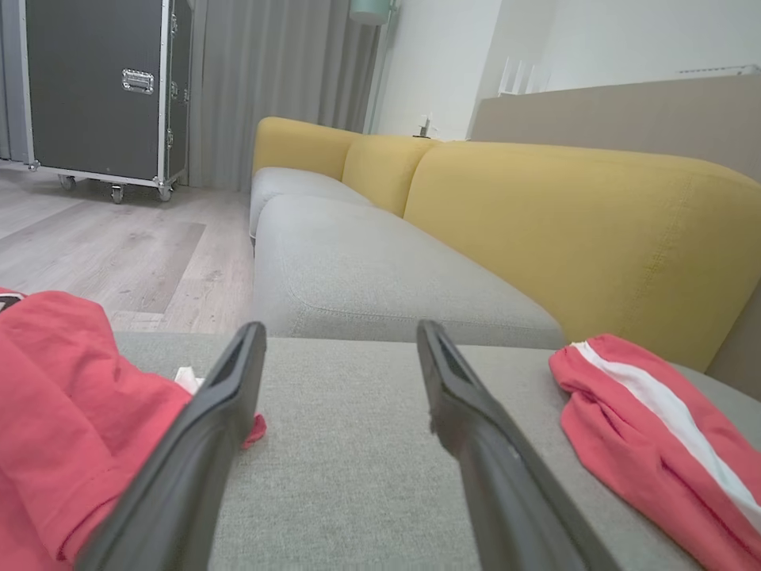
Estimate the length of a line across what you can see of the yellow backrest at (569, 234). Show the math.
Actual span ≈ 109.7 cm
Edge pixels: (408, 196), (758, 279)
Span in the image = √((758 − 408)² + (279 − 196)²) = 360 px
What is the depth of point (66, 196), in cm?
224.2
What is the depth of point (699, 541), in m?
0.214
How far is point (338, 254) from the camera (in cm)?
79.0
